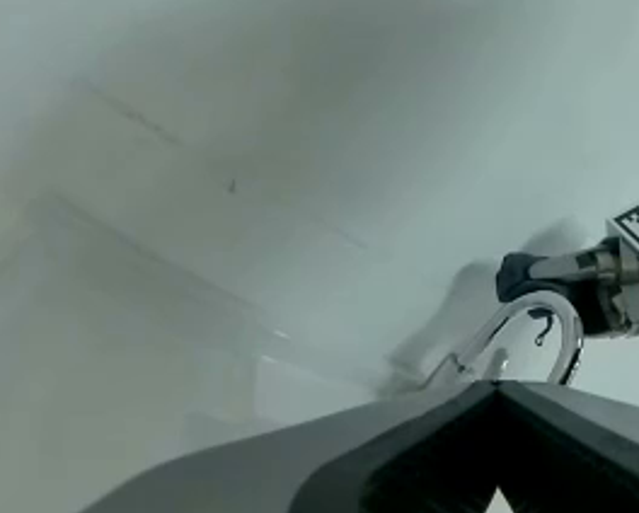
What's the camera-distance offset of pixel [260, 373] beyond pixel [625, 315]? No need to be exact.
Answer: 13 cm
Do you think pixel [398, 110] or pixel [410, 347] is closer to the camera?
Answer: pixel [398, 110]
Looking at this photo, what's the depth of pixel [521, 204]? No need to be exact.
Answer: 44 cm
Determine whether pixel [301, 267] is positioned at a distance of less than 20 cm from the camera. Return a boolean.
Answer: false
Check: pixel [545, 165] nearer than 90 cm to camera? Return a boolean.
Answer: true
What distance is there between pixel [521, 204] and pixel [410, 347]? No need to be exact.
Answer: 25 cm
